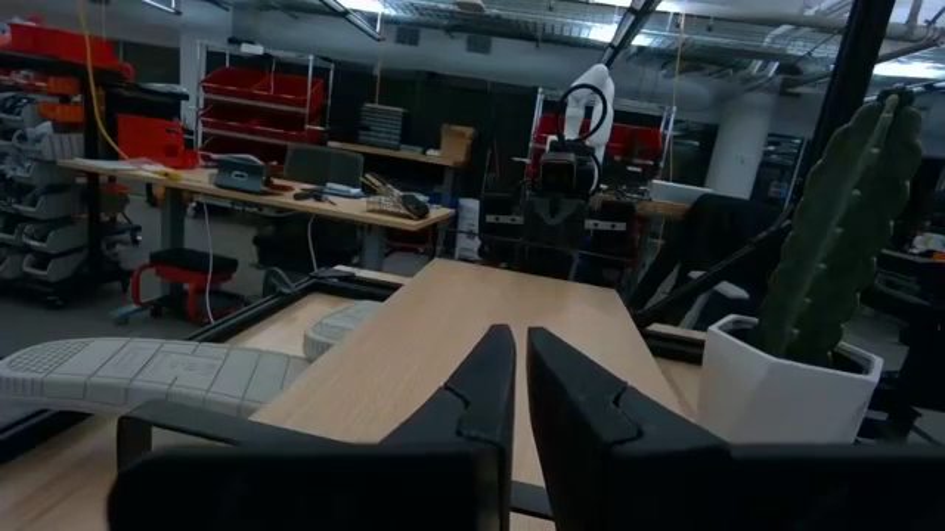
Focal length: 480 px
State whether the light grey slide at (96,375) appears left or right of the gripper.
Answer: left
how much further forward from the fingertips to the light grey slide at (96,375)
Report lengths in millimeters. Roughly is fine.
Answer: 202
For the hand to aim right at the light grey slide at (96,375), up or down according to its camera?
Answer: down
